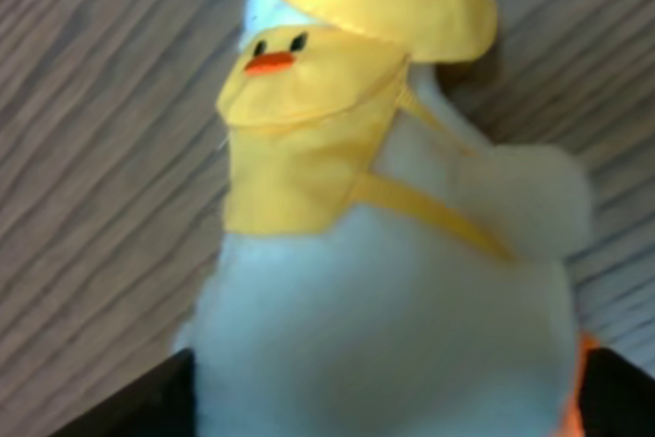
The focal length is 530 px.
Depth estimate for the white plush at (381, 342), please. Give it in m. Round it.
0.09

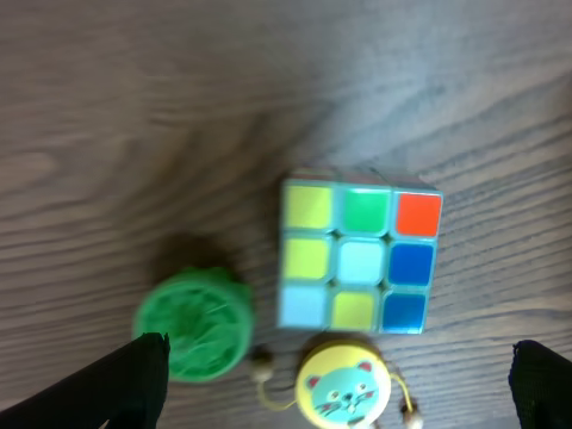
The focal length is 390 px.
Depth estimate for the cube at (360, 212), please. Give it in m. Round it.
0.14

